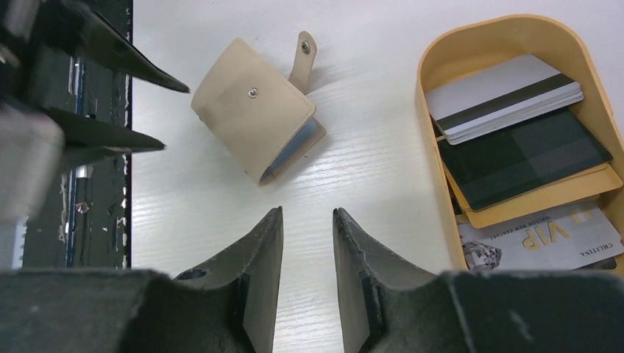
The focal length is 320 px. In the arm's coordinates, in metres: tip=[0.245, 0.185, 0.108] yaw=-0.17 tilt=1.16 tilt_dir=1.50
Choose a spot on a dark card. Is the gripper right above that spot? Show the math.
Dark card: at (519, 158)
Where the gripper would land: (336, 233)
Error right in the picture ≈ 0.122 m
Error up in the picture ≈ 0.041 m
Picture right, in the arm's axes = (cos(yaw), sin(yaw)) = (cos(-0.17), sin(-0.17)) = (0.986, -0.169)
Picture up, in the arm's axes = (-sin(yaw), cos(yaw)) = (0.169, 0.986)
Move = error right × picture right + error up × picture up = 0.122 × (0.986, -0.169) + 0.041 × (0.169, 0.986) = (0.127, 0.020) m
Goal = tip + move = (0.245, 0.185) + (0.127, 0.020) = (0.372, 0.205) m
Distance to move = √(0.127² + 0.020²) = 0.129 m
Lined up (within 0.02 m)? 0.129 ≥ 0.02, so no
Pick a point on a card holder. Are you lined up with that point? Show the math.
Card holder: at (252, 106)
Where the gripper would land: (336, 233)
Error right in the picture ≈ -0.062 m
Error up in the picture ≈ 0.099 m
Picture right, in the arm's axes = (cos(yaw), sin(yaw)) = (cos(-0.17), sin(-0.17)) = (0.986, -0.169)
Picture up, in the arm's axes = (-sin(yaw), cos(yaw)) = (0.169, 0.986)
Move = error right × picture right + error up × picture up = -0.062 × (0.986, -0.169) + 0.099 × (0.169, 0.986) = (-0.044, 0.108) m
Goal = tip + move = (0.245, 0.185) + (-0.044, 0.108) = (0.201, 0.293) m
Distance to move = √((-0.044)² + 0.108²) = 0.117 m
Lined up (within 0.02 m)? 0.117 ≥ 0.02, so no
